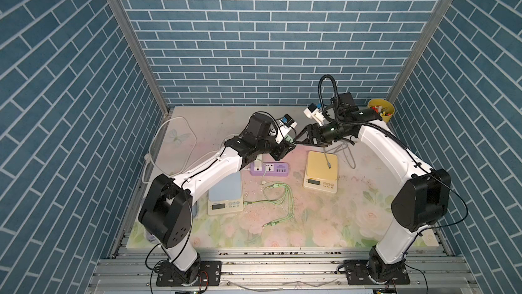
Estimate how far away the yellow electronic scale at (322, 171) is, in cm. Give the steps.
Edge pixels: (306, 169), (337, 173)
True size ≈ 13.2 cm
Size in pixels = √((337 − 306)² + (173 − 169)²) = 31 px
Focal length ≈ 230 px
Distance = focal length × true size / size in pixels = 230 × 13.2 / 31 = 97.9 cm
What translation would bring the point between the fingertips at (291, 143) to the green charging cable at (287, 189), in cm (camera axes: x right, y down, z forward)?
-0.8, 19.1, 9.6
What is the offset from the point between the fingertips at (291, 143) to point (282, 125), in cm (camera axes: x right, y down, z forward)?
-4.0, -6.4, -11.1
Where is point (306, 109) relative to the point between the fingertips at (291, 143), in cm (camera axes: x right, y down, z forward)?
4.8, -12.2, -3.8
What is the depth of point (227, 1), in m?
0.850
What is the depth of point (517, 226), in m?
0.617
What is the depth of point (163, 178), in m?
0.475
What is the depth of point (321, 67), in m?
1.071
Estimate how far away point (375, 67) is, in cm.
107.9
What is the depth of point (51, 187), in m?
0.598
